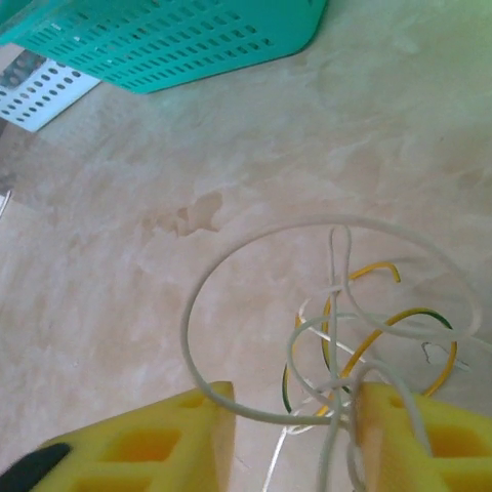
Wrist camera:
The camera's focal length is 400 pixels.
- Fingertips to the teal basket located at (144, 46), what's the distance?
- approx 9.9in
